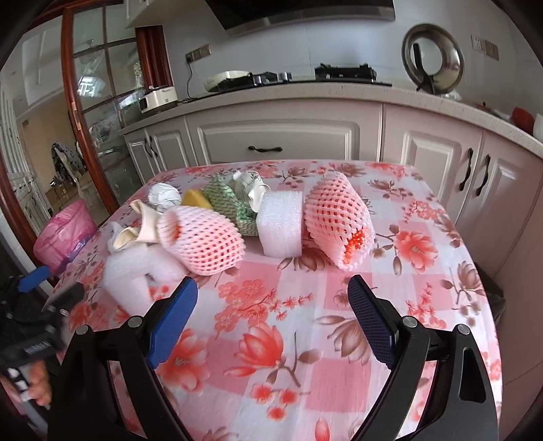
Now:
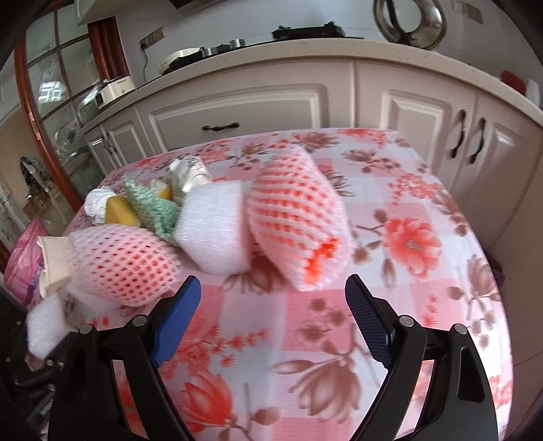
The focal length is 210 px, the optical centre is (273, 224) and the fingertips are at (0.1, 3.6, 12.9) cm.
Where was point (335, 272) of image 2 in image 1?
[361, 258]
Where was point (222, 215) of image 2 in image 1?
[289, 213]
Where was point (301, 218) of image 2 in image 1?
[345, 218]
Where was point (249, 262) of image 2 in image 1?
[301, 250]
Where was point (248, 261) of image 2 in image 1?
[301, 249]
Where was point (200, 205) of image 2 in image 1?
[274, 204]
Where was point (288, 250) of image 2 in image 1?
[333, 240]
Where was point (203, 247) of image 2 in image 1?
[274, 233]
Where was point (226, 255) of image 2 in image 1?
[289, 242]
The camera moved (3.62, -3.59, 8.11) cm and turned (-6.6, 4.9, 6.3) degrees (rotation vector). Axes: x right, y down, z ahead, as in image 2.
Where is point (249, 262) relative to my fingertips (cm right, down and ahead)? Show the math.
Match in image 1: (301, 250)
Lens distortion: small
With the camera's turn undone = (301, 250) rotated by (6.6, -4.9, -6.3) degrees = (284, 223)
Disparity in y = 223 - 262 = -39 px
Pixels from centre = 223 - 224 = -1 px
Depth = (focal length * move down - pixels from centre * move ahead) / disparity = (210 * (-3.59) - (-1) * 8.11) / (-39) = (-753.9 - (-8.11)) / (-39) = -745.79 / (-39) = 19.1 cm
Right of the camera = (x - centre x) * depth / focal length = (249 - 273) * 19.1 / 210 = -2.2 cm
Down from the camera = (y - centre y) * depth / focal length = (262 - 224) * 19.1 / 210 = 3.5 cm
From the fingertips = (right, down, depth) - fingertips = (-2.2, 3.5, 19.1) - (0.1, 3.6, 12.9) = (-2.3, -0.1, 6.2) cm
Is that point where the fingertips would close? no
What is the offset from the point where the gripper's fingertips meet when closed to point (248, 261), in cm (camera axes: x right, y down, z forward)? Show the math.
Match in image 1: (301, 249)
Lens distortion: small
With the camera's turn undone = (301, 249) rotated by (6.6, -4.9, -6.3) degrees = (284, 222)
Disparity in y = 222 - 261 = -39 px
Pixels from centre = 222 - 224 = -2 px
Depth = (focal length * move down - pixels from centre * move ahead) / disparity = (210 * (-3.59) - (-2) * 8.11) / (-39) = (-753.9 - (-16.22)) / (-39) = -737.68 / (-39) = 18.9 cm
Right of the camera = (x - centre x) * depth / focal length = (248 - 273) * 18.9 / 210 = -2.2 cm
Down from the camera = (y - centre y) * depth / focal length = (261 - 224) * 18.9 / 210 = 3.3 cm
From the fingertips = (right, down, depth) - fingertips = (-2.2, 3.3, 18.9) - (0.1, 3.6, 12.9) = (-2.3, -0.3, 6.0) cm
Is that point where the fingertips would close? no
